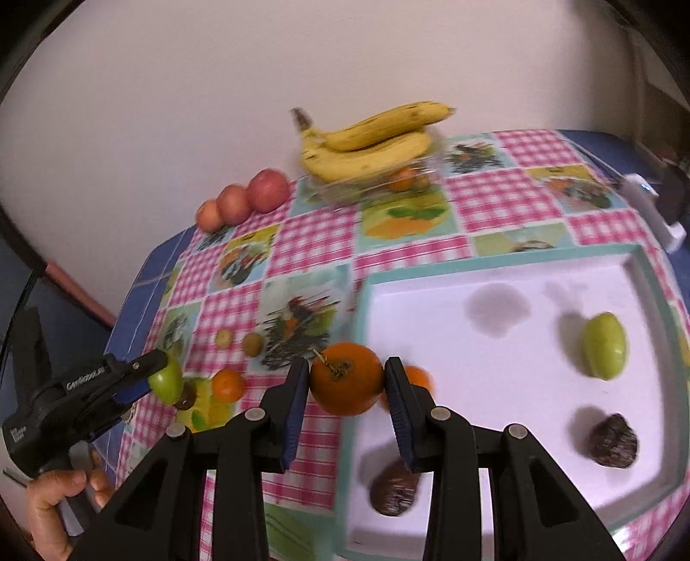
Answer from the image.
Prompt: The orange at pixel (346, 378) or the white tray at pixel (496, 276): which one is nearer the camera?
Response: orange

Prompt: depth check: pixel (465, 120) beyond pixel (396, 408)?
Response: yes

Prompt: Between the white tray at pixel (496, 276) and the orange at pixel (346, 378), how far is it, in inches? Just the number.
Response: 6.9

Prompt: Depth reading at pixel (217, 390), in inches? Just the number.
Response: 9.3

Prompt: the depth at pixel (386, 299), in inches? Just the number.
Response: 9.6

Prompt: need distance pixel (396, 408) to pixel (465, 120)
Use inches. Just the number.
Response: 18.1

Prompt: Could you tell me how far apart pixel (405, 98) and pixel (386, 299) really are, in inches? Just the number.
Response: 13.4

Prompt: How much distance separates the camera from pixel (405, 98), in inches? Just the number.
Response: 13.0

